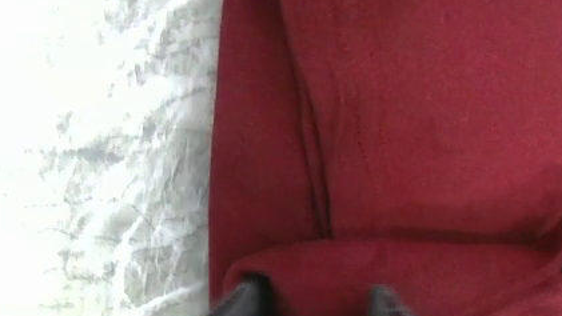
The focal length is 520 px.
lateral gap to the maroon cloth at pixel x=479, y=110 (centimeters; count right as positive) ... 5
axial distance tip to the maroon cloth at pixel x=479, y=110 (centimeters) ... 6
